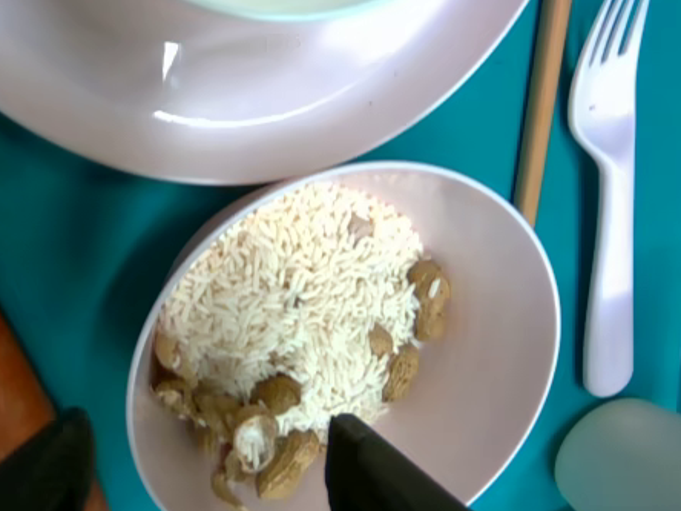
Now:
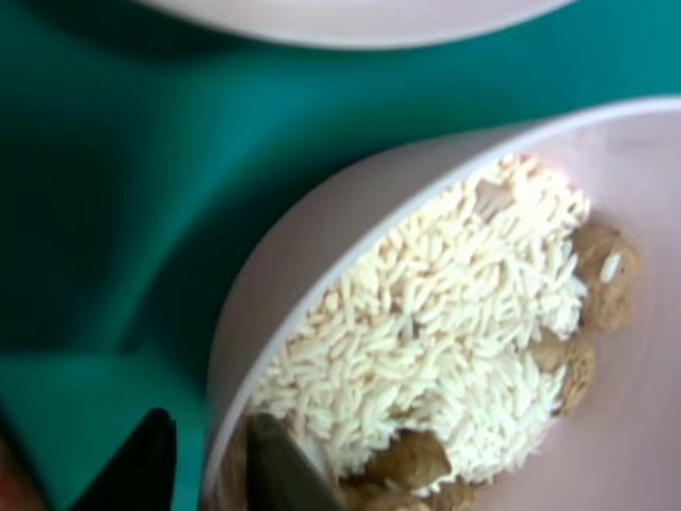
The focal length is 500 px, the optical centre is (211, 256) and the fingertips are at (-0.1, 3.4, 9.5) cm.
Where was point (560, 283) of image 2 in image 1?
[402, 298]
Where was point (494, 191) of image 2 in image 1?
[362, 223]
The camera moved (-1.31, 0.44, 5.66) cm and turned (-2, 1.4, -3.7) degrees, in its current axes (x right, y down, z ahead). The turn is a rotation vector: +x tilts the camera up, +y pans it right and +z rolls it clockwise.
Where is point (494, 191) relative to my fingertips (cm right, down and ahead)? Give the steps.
Same point in image 1: (362, 223)
Lens distortion: small
With the camera's turn undone = (362, 223) rotated by (2, -1.4, 3.7) degrees = (352, 215)
Parallax in x = 352 − 494 = -142 px
Pixels from centre = 352 − 211 = 141 px
Depth = (focal length × move right − pixels from centre × move ahead) / parallax = (500 × (-1.31) − 141 × 5.66) / (-142) = (-655 − 798.06) / (-142) = -1453.06 / (-142) = 10.2 cm
Right of the camera = (x − centre x) × depth / focal length = (494 − 211) × 10.2 / 500 = 5.8 cm
Down from the camera = (y − centre y) × depth / focal length = (191 − 256) × 10.2 / 500 = -1.3 cm
Offset = (right, down, depth) − fingertips = (5.8, -1.3, 10.2) − (-0.1, 3.4, 9.5) = (5.9, -4.7, 0.7) cm
Between the fingers? no
